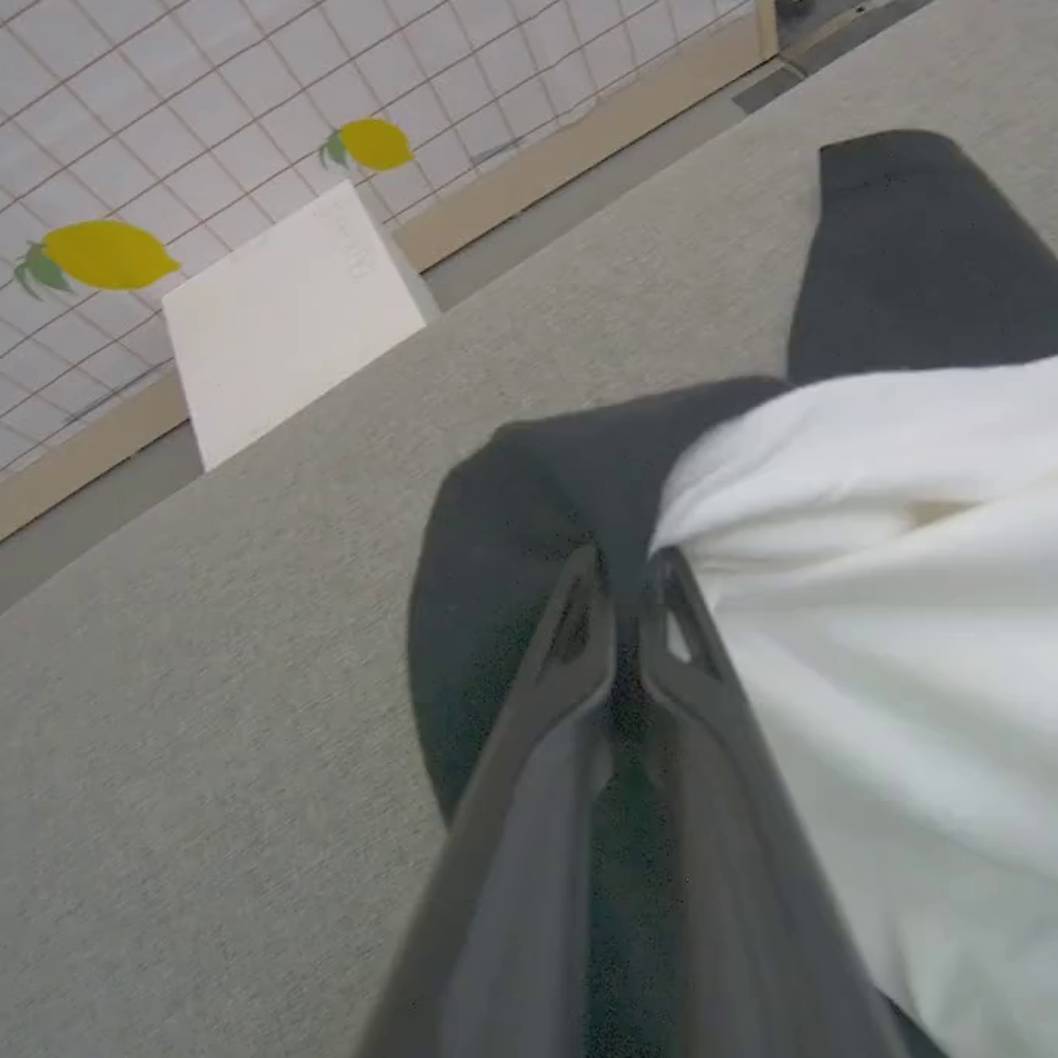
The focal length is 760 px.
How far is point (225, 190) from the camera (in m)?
0.700
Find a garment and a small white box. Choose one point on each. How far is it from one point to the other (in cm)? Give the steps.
Garment: at (923, 185), depth ≈ 26.0 cm
Small white box: at (287, 316), depth ≈ 68.8 cm
Offset in the image plane ≈ 40.2 cm
Depth offset = 68.8 - 26.0 = 42.8 cm
Distance = √(offset in the image plane² + depth offset²) = √(40.2² + 42.8²) = 58.7 cm
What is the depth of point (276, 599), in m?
0.275
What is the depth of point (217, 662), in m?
0.270
